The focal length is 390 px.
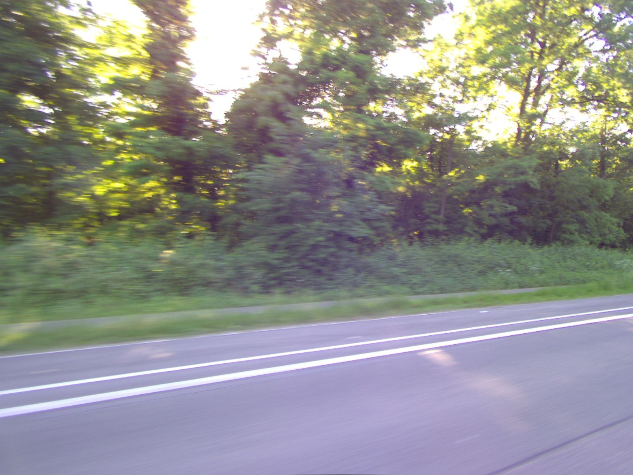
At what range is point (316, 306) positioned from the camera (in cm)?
923

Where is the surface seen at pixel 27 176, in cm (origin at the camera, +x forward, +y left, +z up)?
(1520, 1065, 216)

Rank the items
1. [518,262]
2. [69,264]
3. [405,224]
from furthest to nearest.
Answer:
[405,224] → [518,262] → [69,264]

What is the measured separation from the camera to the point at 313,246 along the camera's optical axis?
45.2 ft

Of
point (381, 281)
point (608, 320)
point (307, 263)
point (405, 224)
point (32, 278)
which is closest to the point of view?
point (608, 320)

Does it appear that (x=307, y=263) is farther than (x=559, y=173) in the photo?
No

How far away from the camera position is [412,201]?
77.8ft

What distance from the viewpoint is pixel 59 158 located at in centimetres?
1409

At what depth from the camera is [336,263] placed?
47.5 ft

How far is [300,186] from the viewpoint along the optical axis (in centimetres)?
1374

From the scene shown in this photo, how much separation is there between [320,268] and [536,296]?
23.6 feet

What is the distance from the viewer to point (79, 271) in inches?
433

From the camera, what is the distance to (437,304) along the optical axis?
1037cm

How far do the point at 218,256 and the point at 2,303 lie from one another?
5.45 metres

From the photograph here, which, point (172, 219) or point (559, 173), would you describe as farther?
point (559, 173)

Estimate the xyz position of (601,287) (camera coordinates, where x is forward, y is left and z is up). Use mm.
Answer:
(14407, -11054, -1884)

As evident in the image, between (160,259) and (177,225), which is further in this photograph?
(177,225)

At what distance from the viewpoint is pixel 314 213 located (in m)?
13.5

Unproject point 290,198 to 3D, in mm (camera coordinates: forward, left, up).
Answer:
(12921, 815, 1222)

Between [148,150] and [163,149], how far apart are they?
1.58 ft

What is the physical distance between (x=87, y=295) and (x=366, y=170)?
10931 millimetres

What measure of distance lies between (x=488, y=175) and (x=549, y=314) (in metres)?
12.3

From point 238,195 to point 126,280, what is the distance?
20.6 ft
